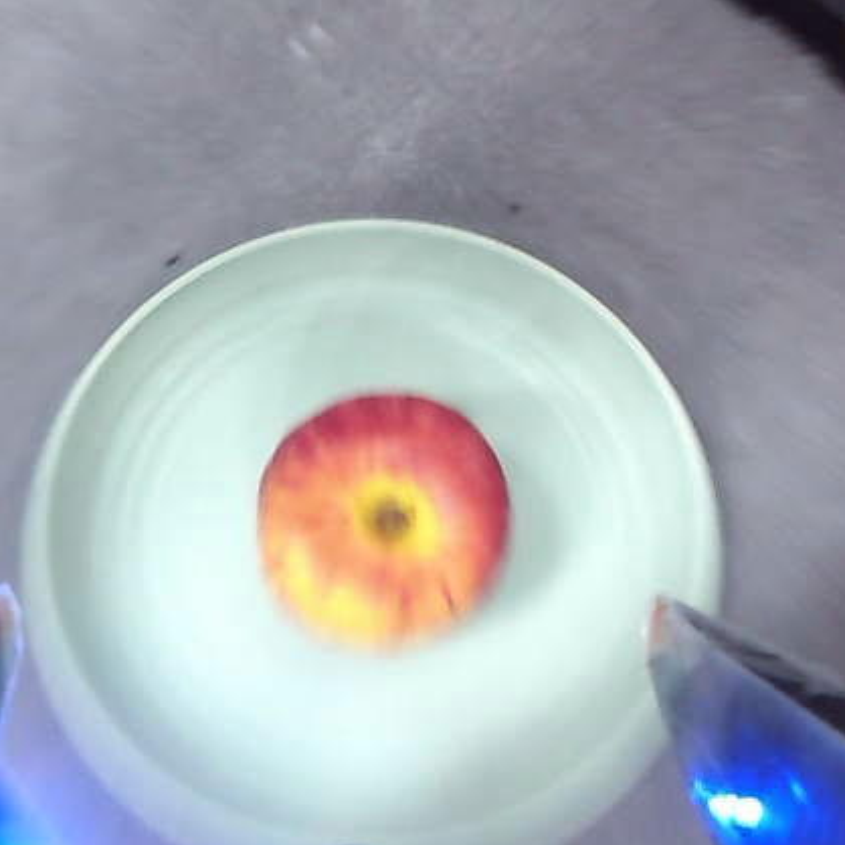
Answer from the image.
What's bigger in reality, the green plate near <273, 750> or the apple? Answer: the green plate
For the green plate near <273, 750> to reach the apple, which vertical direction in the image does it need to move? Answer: up
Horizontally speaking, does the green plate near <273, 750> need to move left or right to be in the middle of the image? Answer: right
